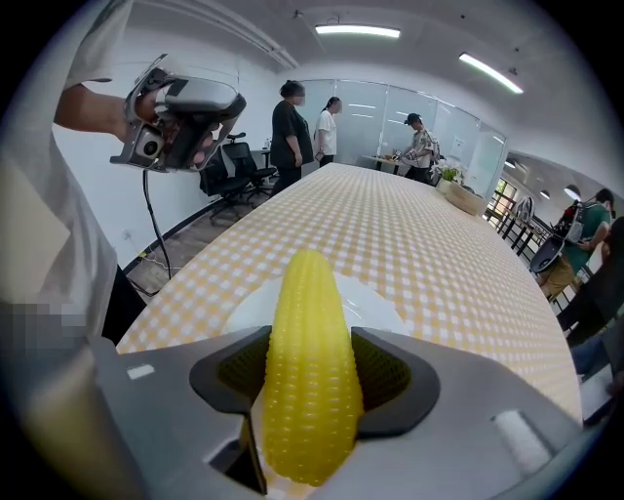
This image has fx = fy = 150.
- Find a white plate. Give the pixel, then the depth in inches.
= (381, 305), 5.1 inches
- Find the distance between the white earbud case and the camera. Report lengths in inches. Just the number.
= Not found.
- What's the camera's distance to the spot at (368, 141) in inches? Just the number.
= 101.5
